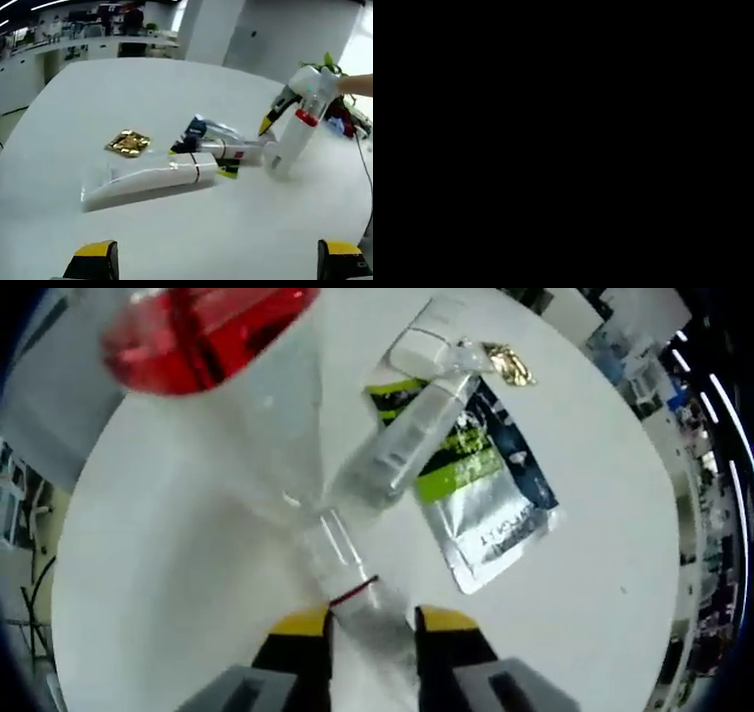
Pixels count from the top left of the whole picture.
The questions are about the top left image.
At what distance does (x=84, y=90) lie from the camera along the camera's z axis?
1.516 feet

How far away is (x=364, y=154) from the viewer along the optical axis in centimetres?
58.2

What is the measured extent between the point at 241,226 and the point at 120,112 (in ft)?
1.08

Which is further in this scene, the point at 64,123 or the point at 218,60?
the point at 218,60

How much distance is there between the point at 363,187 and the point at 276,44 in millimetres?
2777

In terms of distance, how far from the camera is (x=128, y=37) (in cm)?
242.4

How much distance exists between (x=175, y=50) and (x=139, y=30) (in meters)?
1.23

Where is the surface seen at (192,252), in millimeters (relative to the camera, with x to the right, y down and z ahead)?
(4, 118, 162)

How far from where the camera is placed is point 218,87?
26.39 inches

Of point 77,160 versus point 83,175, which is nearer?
point 83,175

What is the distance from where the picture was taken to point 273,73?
249.7cm

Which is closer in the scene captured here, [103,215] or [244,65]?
[103,215]

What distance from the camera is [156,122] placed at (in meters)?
0.36

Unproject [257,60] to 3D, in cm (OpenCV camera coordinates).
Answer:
(117.9, -143.9, 272.8)

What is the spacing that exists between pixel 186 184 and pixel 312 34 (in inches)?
111.04

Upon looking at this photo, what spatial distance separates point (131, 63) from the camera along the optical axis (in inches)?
31.65

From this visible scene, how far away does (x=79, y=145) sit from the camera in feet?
0.88
